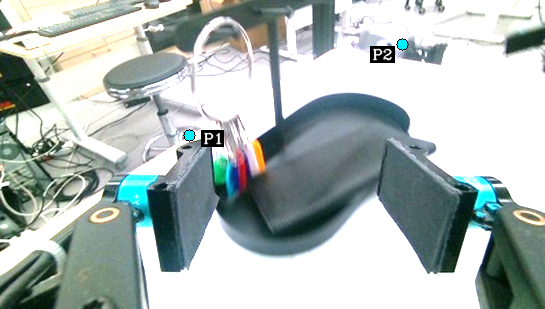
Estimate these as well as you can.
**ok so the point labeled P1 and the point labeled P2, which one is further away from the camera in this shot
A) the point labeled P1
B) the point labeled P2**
B

